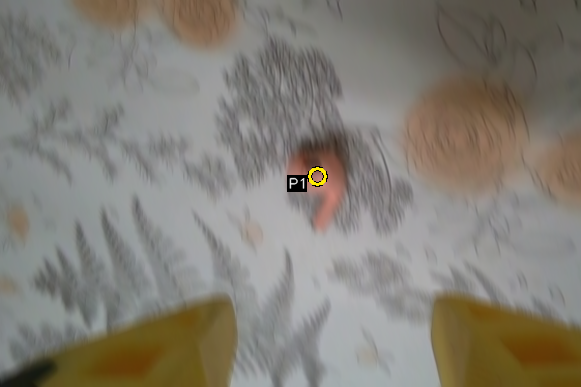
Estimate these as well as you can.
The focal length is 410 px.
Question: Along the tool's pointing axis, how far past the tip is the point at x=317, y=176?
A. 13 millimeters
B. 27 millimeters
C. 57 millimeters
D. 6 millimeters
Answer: C.

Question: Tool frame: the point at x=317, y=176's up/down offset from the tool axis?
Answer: Up by 6 millimeters.

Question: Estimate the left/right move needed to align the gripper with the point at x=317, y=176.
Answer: Left by 5 millimeters.

